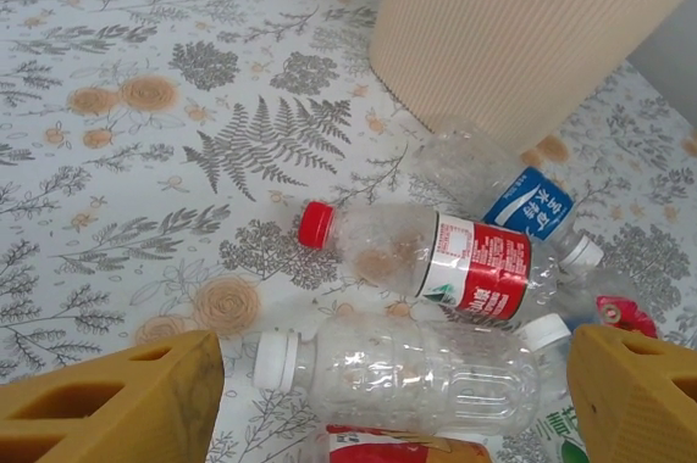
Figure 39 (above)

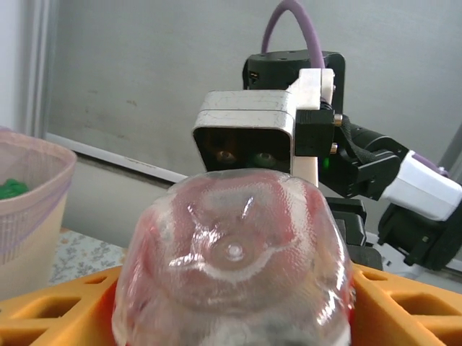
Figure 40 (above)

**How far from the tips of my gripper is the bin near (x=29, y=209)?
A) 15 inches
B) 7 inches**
A) 15 inches

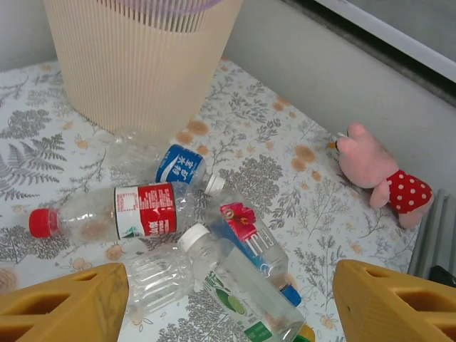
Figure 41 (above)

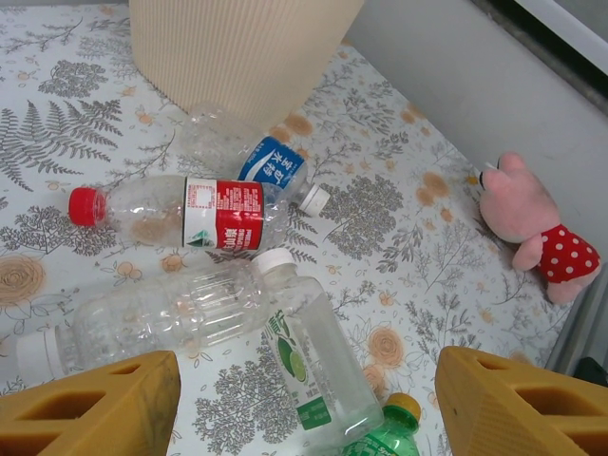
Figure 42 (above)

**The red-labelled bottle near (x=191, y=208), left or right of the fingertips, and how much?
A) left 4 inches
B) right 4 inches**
A) left 4 inches

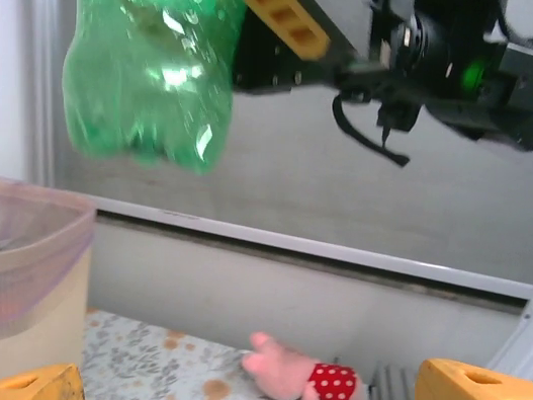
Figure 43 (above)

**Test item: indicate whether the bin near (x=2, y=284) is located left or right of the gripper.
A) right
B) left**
B) left

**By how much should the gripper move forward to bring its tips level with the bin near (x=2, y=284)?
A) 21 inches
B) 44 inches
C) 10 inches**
C) 10 inches

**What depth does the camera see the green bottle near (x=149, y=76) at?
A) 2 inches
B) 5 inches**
B) 5 inches

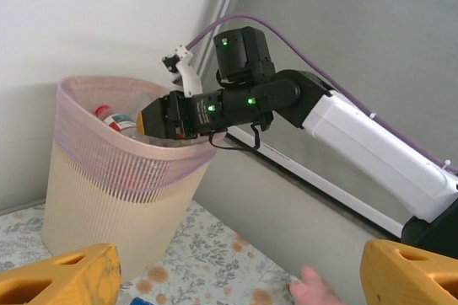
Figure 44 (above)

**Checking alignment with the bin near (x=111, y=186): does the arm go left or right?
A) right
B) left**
B) left

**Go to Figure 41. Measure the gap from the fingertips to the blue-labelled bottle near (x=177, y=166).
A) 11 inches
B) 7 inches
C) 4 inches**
A) 11 inches

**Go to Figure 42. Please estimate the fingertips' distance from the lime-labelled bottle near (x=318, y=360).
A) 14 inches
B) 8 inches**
B) 8 inches

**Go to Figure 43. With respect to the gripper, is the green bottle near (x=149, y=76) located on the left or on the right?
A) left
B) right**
A) left

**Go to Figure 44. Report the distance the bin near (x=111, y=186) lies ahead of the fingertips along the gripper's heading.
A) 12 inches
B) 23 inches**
A) 12 inches

